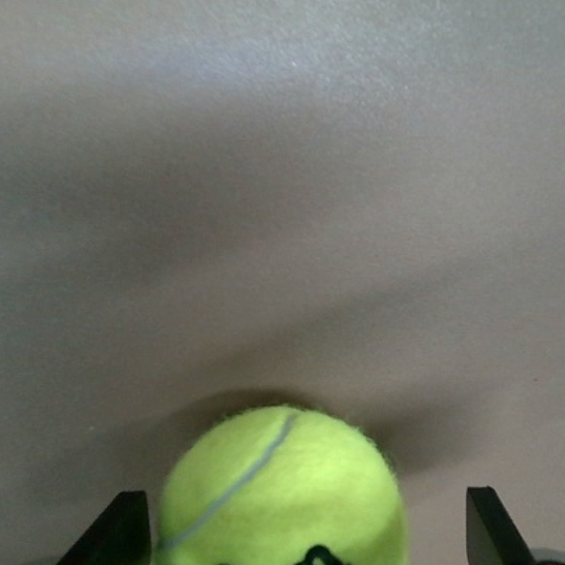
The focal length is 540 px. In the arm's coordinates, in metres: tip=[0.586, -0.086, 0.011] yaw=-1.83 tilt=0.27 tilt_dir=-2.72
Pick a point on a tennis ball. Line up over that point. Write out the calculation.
Tennis ball: at (283, 537)
Where the gripper would land: (305, 479)
Error right in the image ~ -0.010 m
Error up in the image ~ 0.023 m (measured in the arm's xy plane; from this camera angle, the point appears below the landing spot)
Image right, in the arm's axes = (cos(yaw), sin(yaw)) = (cos(-1.83), sin(-1.83)) = (-0.256, -0.967)
Image up, in the arm's axes = (-sin(yaw), cos(yaw)) = (0.967, -0.256)
Move = error right * image right + error up * image up = -0.010 * (-0.256, -0.967) + 0.023 * (0.967, -0.256) = (0.025, 0.004) m
Target = tip + move = (0.586, -0.086) + (0.025, 0.004) = (0.611, -0.082) m
Distance to move = sqrt(0.025**2 + 0.004**2) = 0.025 m
Lined up to begin with (within 0.02 m)? 0.025 >= 0.02, so no
